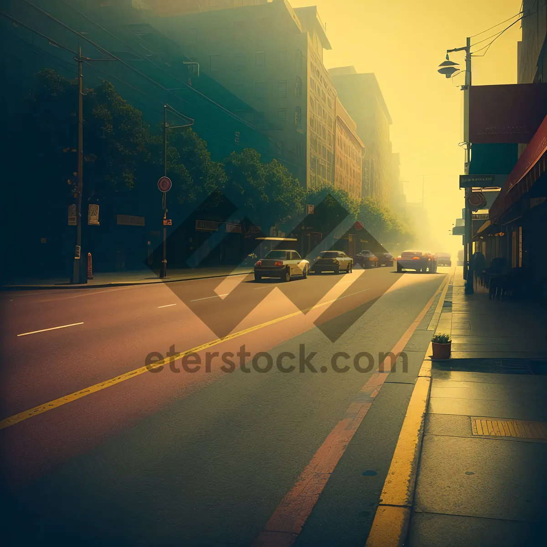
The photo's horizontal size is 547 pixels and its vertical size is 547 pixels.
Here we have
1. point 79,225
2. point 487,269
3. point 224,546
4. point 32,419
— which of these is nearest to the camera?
point 224,546

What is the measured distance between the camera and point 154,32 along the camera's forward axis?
72938 mm

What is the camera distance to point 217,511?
369cm

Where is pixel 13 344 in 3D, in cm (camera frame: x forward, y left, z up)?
(1002, 434, -118)

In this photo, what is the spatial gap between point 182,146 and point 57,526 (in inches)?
1618

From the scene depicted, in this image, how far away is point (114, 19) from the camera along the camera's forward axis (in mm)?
63750

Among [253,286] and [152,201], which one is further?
[152,201]

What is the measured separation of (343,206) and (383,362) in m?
70.7

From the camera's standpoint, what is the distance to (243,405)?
6.30m

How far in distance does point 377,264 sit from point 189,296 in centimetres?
4078

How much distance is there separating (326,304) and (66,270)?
21.6 m

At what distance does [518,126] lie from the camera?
55.7 ft

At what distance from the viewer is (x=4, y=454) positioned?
4.63 metres

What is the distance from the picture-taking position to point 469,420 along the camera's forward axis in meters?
5.61

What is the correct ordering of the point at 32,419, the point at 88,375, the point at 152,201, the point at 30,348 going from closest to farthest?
1. the point at 32,419
2. the point at 88,375
3. the point at 30,348
4. the point at 152,201

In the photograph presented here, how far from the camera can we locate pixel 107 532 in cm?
340

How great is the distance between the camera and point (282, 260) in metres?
30.9

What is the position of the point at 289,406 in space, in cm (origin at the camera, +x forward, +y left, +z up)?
(629, -17, -139)

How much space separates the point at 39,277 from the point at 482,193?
20.6 m

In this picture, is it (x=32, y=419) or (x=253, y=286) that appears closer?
(x=32, y=419)

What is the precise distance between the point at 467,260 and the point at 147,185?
24125 mm

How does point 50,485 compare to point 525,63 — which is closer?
point 50,485

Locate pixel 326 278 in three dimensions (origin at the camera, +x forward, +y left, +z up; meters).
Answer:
(34.41, -3.02, -0.30)
